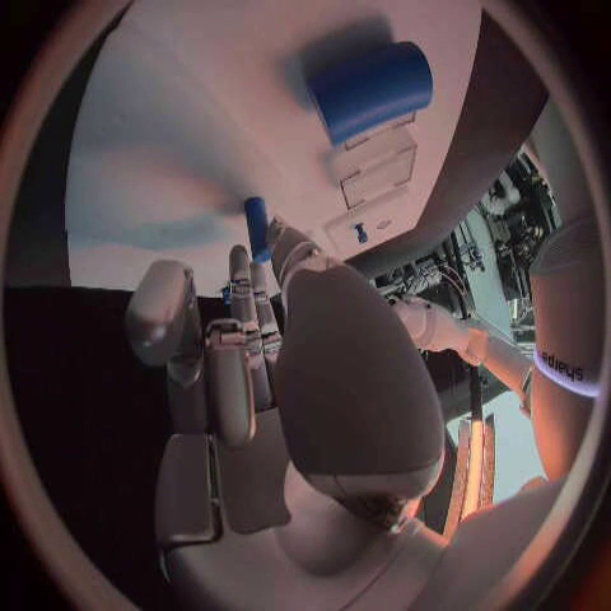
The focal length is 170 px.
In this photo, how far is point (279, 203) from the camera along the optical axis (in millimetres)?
141

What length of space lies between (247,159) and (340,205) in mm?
111

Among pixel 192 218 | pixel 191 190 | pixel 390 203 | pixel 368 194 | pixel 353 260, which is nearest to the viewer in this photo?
pixel 191 190

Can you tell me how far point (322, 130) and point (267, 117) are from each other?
3.7 cm

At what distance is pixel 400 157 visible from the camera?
0.335 ft

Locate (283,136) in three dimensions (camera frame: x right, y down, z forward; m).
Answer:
(-0.012, -0.083, 0.086)

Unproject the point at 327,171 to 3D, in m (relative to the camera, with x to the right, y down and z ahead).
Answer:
(0.021, -0.088, 0.124)

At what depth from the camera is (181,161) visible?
2.75 inches

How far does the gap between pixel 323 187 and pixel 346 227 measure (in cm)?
7.8

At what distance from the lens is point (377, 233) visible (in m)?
0.259

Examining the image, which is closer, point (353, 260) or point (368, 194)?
point (368, 194)

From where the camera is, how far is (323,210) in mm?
171

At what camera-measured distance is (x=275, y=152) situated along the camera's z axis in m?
0.094

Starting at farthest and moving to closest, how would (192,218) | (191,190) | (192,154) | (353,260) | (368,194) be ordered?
(353,260)
(368,194)
(192,218)
(191,190)
(192,154)

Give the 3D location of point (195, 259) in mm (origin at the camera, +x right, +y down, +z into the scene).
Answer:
(-115, -40, 162)

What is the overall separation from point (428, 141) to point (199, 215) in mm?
208

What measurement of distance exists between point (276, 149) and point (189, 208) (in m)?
0.071

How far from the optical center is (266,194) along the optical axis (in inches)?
4.96

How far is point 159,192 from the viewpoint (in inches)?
3.05

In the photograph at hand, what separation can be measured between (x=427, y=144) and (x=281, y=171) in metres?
0.138

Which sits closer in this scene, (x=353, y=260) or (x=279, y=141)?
(x=279, y=141)

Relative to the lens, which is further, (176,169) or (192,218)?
(192,218)

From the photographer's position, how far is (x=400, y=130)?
87 mm
